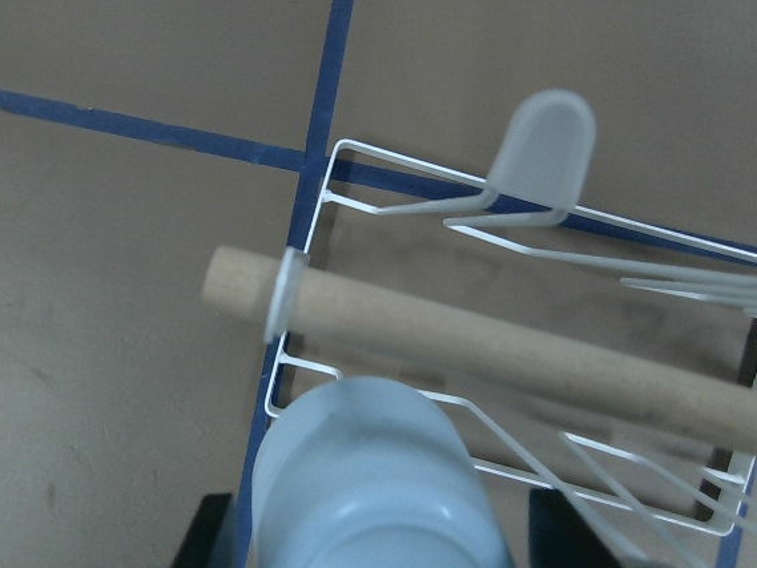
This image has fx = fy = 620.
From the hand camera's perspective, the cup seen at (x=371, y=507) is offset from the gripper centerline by 1.0 centimeters up.
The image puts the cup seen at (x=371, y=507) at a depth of 14.2 centimeters.
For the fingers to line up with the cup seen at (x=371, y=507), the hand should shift 0.3 centimeters to the left.
